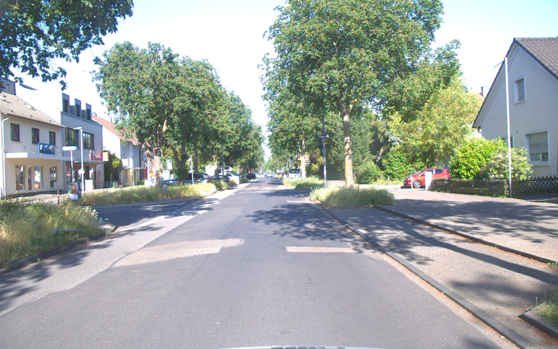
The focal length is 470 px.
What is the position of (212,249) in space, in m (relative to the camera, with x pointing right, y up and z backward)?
(-1.47, -1.52, -9.66)

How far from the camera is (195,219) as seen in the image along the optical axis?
650 inches

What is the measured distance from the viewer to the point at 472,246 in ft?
29.9

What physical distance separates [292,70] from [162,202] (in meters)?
11.2

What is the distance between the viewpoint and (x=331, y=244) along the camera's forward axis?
1027cm

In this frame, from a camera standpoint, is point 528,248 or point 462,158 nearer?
point 528,248

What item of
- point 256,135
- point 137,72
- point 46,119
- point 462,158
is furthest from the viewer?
point 256,135

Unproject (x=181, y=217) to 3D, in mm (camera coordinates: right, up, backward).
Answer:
(-3739, -1615, -17236)

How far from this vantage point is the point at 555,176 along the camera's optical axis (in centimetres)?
1846

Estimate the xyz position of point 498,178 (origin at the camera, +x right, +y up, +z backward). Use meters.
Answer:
(8.93, -0.27, -19.50)

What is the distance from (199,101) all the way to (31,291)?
27805 millimetres

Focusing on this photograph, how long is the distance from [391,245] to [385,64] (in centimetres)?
1125

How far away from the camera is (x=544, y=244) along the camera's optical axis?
27.8 feet

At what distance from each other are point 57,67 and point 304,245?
889cm

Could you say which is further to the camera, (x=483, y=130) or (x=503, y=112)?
(x=483, y=130)

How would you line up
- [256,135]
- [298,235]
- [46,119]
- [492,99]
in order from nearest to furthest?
[298,235] < [492,99] < [46,119] < [256,135]

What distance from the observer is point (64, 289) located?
6.82 meters

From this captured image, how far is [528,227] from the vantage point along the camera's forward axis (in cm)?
1027

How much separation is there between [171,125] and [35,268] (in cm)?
2668

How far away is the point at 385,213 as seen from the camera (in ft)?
54.6

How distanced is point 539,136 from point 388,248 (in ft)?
50.7

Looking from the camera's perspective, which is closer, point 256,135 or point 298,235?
point 298,235

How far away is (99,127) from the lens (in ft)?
190
